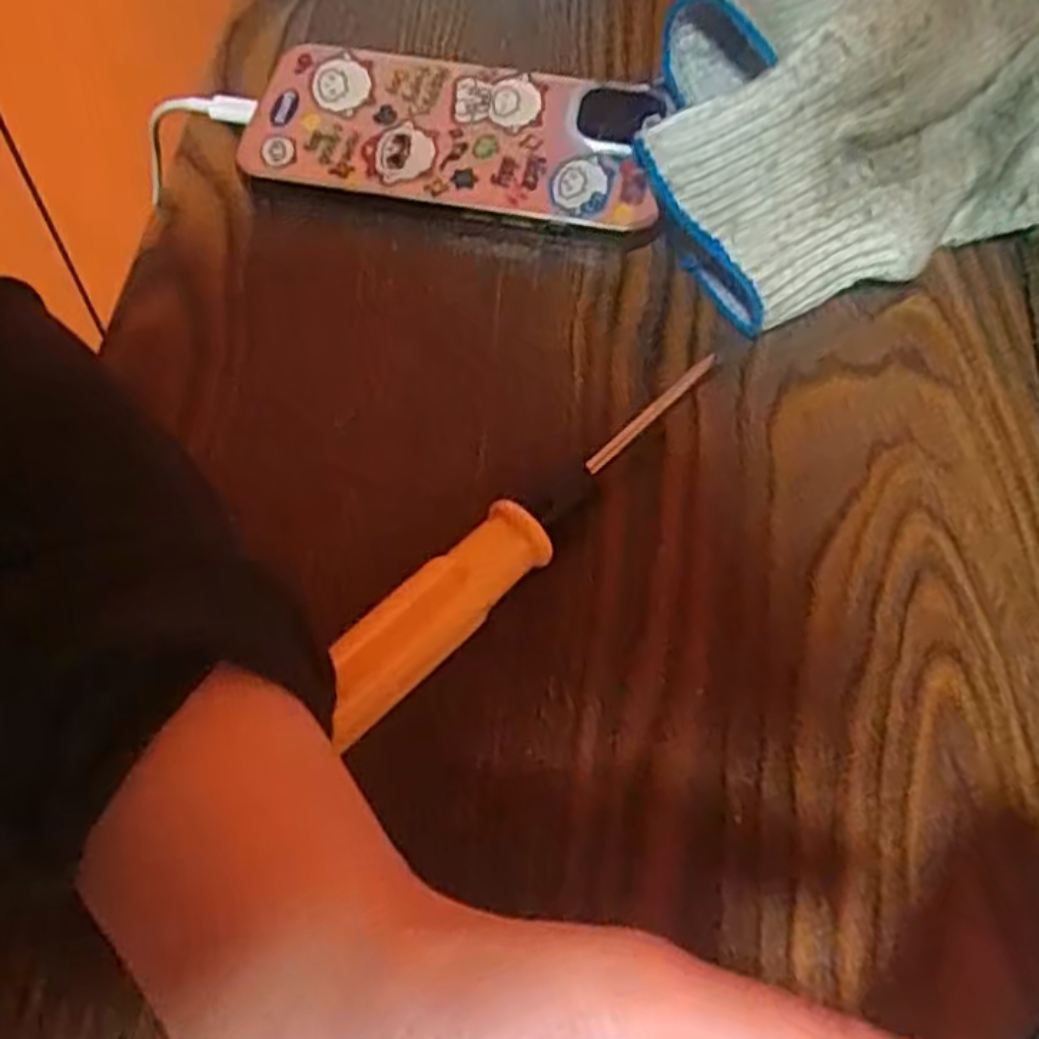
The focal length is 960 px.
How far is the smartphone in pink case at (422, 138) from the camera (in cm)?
32.6
